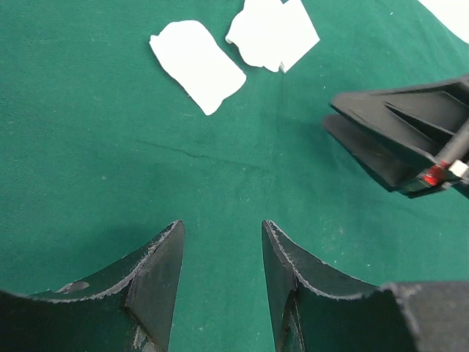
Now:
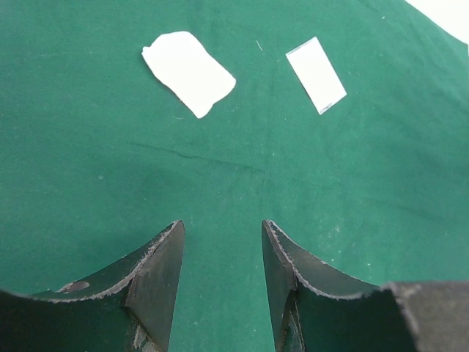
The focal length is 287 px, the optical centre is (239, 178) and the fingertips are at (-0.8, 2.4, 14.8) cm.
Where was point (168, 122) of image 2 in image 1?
[176, 119]
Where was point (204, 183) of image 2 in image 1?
[211, 184]
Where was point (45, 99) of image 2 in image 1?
[43, 90]
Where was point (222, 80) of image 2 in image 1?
[232, 75]
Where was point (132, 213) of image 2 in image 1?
[135, 215]
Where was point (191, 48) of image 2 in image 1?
[201, 39]
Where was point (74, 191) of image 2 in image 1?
[75, 193]
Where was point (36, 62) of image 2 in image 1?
[32, 49]
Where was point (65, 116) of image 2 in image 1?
[65, 110]
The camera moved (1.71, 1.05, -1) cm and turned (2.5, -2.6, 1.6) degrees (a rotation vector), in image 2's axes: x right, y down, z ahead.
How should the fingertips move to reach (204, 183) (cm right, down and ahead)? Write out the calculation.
In image 1: (211, 184)
Lens distortion: small
With the camera's turn undone = (211, 184) rotated by (-2.5, 2.6, -1.6) degrees = (224, 197)
Parallax in x = 224 - 204 = 20 px
Pixels from centre = 224 - 239 = -15 px
Depth = (focal length * move right - pixels from centre * move ahead) / parallax = (287 * 1.71 - (-15) * (-1)) / 20 = (490.77 - 15) / 20 = 475.77 / 20 = 23.8 cm
Right of the camera = (x - centre x) * depth / focal length = (204 - 239) * 23.8 / 287 = -2.9 cm
Down from the camera = (y - centre y) * depth / focal length = (183 - 178) * 23.8 / 287 = 0.4 cm
From the fingertips = (right, down, depth) - fingertips = (-2.9, 0.4, 23.8) - (-0.8, 2.4, 14.8) = (-2.1, -2.0, 9.0) cm
Would closing now pinch that exact spot? no
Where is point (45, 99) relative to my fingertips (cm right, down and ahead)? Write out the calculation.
In image 1: (43, 90)
Lens distortion: small
With the camera's turn undone = (43, 90) rotated by (-2.5, 2.6, -1.6) degrees = (62, 111)
Parallax in x = 62 - 45 = 17 px
Pixels from centre = 62 - 239 = -177 px
Depth = (focal length * move right - pixels from centre * move ahead) / parallax = (287 * 1.71 - (-177) * (-1)) / 17 = (490.77 - 177) / 17 = 313.77 / 17 = 18.5 cm
Right of the camera ~ -12.7 cm
Down from the camera ~ -5.2 cm
From the fingertips = (right, down, depth) - fingertips = (-12.7, -5.2, 18.5) - (-0.8, 2.4, 14.8) = (-11.9, -7.6, 3.7) cm
Would closing now pinch that exact spot? no
